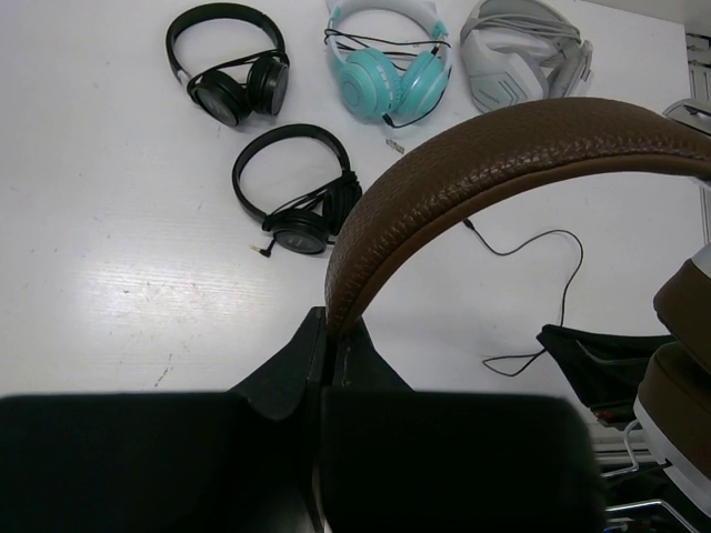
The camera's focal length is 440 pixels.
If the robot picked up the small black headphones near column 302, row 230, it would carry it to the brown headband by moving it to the right in the frame.
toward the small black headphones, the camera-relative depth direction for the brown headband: farther
